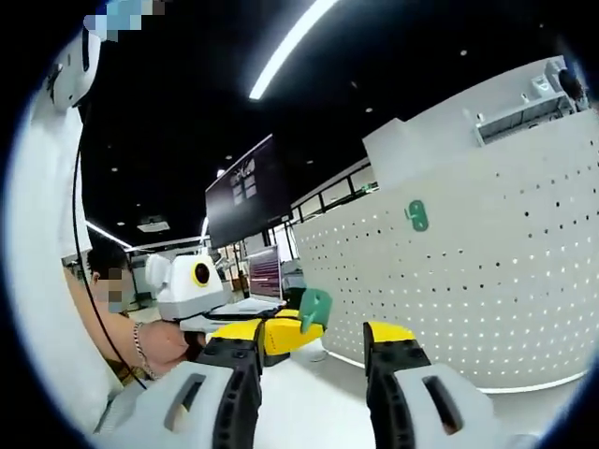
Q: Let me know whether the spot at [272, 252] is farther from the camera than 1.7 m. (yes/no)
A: no
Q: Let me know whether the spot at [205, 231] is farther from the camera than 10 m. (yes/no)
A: no
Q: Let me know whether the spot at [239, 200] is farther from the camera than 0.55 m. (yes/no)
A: yes
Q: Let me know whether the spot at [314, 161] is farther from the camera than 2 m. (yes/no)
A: yes
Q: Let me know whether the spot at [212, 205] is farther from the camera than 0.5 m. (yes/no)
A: yes
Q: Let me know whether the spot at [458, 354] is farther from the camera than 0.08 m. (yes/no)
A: yes
